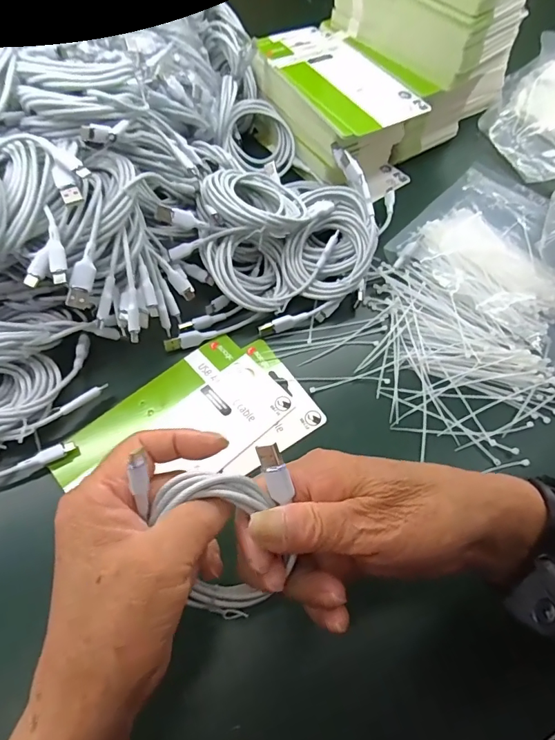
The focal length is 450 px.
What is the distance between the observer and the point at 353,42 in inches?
20.16

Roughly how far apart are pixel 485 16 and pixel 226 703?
2.070 feet

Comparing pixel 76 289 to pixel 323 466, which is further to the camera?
pixel 76 289

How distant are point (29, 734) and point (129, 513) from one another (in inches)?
3.55

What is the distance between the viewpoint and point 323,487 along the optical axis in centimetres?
23.4

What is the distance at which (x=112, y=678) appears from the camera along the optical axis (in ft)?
0.595

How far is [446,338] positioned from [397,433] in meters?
0.107

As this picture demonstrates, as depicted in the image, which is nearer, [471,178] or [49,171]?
[49,171]

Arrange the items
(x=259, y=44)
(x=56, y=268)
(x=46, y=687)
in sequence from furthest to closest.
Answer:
(x=259, y=44) > (x=56, y=268) > (x=46, y=687)

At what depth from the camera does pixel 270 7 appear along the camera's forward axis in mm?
1115

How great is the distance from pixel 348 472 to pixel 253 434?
142 millimetres

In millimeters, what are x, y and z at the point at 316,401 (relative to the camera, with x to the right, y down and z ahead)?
(33, 27, 379)

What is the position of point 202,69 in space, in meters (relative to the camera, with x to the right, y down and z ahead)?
(-0.078, -0.314, 0.468)

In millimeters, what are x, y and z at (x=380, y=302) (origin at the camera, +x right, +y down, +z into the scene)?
(99, -64, 429)

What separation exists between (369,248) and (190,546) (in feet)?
0.996

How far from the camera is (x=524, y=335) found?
1.318 ft

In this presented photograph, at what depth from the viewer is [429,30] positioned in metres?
0.455

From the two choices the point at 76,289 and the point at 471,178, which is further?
the point at 471,178

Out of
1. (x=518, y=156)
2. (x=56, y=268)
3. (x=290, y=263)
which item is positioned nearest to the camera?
(x=56, y=268)

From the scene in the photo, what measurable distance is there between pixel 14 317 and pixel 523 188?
1.805 feet

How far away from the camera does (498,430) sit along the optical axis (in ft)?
1.202

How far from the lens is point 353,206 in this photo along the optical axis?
1.399 feet

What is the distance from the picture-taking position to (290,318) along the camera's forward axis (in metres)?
0.407
